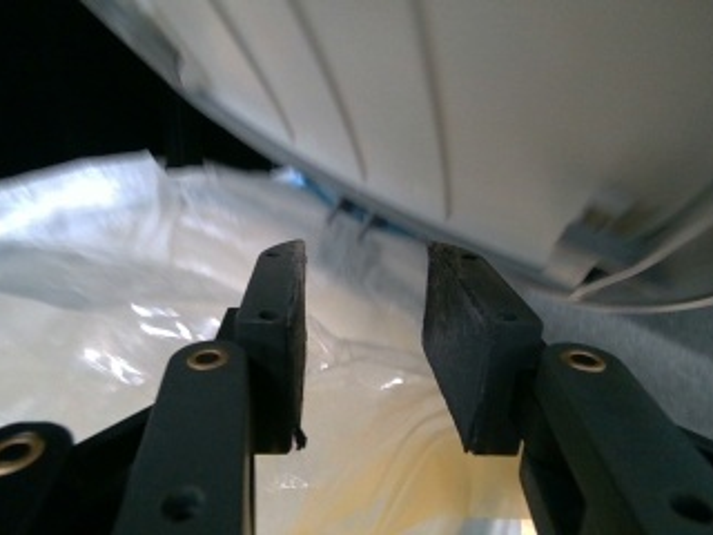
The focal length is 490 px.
[request] The lid seen at <526, 114> closer than point <596, 322>?
a) Yes b) No
[reply] a
[request] Point <596, 279> closer than point <591, 105>?
a) No b) Yes
[reply] a
[request] Point <119, 446> closer than point <591, 132>?
a) No b) Yes
[reply] b
[request] At what distance from the camera does point <518, 81> appear?
a) 77.5 cm b) 37.4 cm c) 8.7 cm d) 18.0 cm
[reply] c
[request] What depth would a depth sensor at the camera report for point <270, 337>?
a) 13.9 cm b) 7.3 cm
[reply] b
[request] Tell me how far it is between the lid seen at <526, 114> and point <591, 105>.
[reply] 1.3 cm
[request] Let me check the distance from point <518, 81> to point <596, 279>.
a) 2.2 cm b) 4.4 cm
[reply] b
